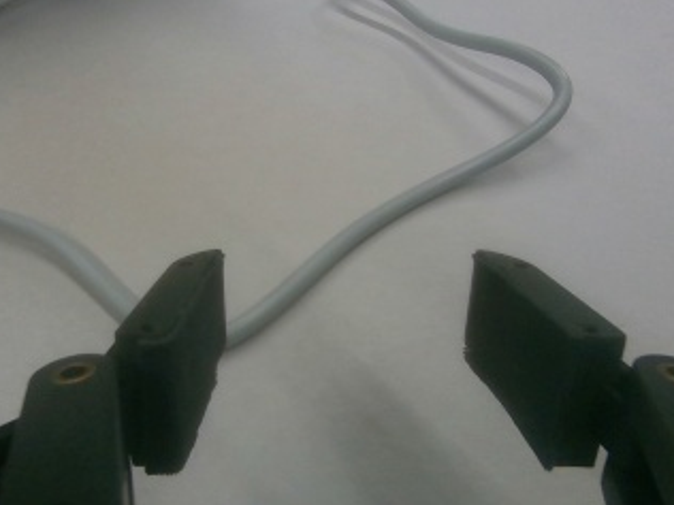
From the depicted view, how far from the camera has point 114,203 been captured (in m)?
0.19

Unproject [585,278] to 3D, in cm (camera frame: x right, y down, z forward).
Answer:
(9.2, 1.0, 17.9)

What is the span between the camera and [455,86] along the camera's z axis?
0.24 m

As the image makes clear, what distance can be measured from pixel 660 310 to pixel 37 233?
0.24 m

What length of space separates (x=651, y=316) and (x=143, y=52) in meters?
0.27

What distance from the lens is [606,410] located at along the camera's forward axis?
0.234 feet

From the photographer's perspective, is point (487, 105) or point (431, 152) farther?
point (487, 105)

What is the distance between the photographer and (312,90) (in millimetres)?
238

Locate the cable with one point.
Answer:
(410, 197)

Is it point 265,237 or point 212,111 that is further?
point 212,111

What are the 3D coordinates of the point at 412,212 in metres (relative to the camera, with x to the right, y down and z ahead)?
(0.031, -0.017, 0.194)

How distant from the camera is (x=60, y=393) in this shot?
0.06 metres

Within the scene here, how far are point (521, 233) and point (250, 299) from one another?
110mm

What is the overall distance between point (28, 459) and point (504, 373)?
0.250ft

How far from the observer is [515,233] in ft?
0.62

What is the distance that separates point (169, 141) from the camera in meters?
0.21

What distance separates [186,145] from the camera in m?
0.21

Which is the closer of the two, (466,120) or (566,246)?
(566,246)
